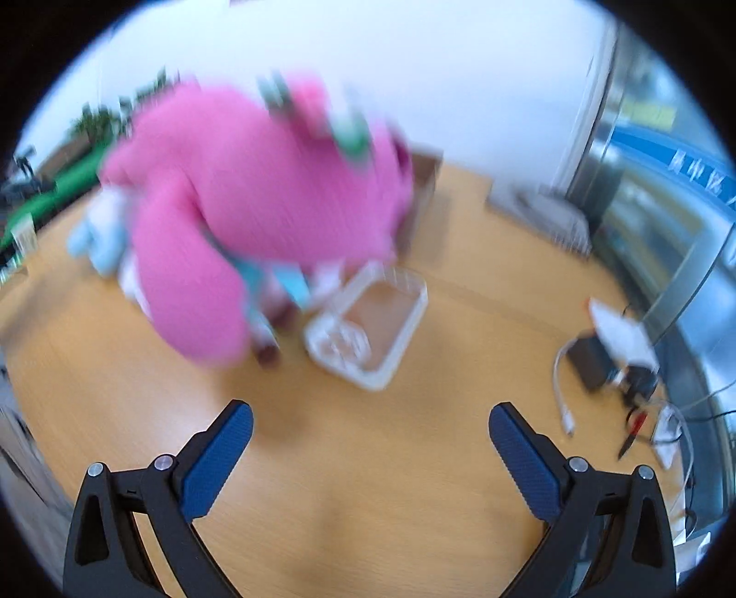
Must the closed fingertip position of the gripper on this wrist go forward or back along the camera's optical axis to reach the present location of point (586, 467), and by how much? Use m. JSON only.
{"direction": "back", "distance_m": 0.073}

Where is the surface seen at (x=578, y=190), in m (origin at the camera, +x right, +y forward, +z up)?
(0.774, 0.760, 0.476)

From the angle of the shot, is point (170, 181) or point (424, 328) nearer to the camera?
point (170, 181)

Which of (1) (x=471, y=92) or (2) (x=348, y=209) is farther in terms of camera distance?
(1) (x=471, y=92)

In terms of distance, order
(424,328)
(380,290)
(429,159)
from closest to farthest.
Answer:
(424,328) → (380,290) → (429,159)

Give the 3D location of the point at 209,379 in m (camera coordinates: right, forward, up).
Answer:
(-0.135, 0.208, -0.052)

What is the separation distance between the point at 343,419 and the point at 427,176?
561 mm

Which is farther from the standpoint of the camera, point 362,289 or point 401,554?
point 362,289

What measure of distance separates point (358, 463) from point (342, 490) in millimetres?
24

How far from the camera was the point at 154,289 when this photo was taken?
0.123 meters

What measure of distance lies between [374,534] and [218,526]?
0.107 m

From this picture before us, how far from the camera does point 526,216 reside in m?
0.593

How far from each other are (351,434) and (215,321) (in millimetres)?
129

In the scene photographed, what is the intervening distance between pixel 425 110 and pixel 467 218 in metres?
0.601

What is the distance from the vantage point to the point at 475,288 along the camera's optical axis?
36.3cm

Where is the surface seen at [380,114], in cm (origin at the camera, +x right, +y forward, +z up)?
(4.0, 85.4, 75.8)

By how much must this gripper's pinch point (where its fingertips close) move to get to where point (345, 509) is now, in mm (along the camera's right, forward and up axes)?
(-18, 31, -94)

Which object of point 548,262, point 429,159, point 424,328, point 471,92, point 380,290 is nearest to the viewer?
point 424,328

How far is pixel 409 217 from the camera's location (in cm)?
33.5

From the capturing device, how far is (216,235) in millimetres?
138

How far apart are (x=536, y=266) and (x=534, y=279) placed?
0.186 feet

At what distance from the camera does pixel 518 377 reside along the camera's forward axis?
0.875ft

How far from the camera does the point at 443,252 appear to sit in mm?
413

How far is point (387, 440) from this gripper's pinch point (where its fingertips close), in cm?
9.4

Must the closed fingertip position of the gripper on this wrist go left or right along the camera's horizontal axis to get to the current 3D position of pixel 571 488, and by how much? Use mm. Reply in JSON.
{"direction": "right", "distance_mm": 54}

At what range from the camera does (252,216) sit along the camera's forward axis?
5.09 inches

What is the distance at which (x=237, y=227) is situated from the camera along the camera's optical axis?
133 millimetres
